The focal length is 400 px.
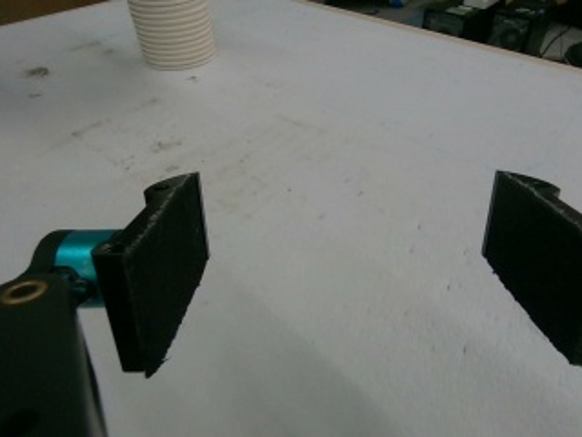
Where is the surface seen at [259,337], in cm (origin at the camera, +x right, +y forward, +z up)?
(-1.4, 17.6, -5.3)

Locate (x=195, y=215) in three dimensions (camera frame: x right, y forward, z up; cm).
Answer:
(-2.6, 10.9, 0.1)

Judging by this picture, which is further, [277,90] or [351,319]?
[277,90]

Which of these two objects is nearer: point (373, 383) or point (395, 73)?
point (373, 383)

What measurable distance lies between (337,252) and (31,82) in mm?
349

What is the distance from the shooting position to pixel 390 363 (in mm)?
163

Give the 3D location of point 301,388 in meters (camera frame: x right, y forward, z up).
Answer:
(0.004, 0.158, -0.068)

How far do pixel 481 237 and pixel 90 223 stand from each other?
0.222 m

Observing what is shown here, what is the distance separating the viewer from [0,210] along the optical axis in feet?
0.813

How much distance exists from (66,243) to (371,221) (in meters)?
0.168

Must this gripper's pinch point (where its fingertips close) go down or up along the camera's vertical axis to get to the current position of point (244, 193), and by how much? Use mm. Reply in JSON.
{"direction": "up", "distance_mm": 22}

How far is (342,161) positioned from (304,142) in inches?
1.40

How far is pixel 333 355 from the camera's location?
6.59 inches

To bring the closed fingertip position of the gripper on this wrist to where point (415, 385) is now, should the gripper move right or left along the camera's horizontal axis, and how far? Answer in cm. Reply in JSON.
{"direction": "right", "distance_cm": 3.5}

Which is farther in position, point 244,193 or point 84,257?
point 244,193

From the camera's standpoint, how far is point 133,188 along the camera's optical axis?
257 mm

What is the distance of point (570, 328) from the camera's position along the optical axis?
77 mm

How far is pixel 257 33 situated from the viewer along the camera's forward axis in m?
0.461

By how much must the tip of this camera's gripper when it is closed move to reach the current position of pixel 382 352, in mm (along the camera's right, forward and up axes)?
(24, 55, -51)

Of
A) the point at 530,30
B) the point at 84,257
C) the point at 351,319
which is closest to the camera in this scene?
the point at 84,257

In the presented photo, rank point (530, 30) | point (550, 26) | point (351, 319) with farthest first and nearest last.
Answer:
1. point (550, 26)
2. point (530, 30)
3. point (351, 319)

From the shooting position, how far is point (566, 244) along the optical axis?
77mm

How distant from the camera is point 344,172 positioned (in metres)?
0.260

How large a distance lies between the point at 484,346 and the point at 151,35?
374 mm

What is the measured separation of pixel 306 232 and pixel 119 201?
0.119 m

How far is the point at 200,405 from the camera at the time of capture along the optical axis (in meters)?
0.156

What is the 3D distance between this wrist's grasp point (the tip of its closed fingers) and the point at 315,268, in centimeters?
9.3
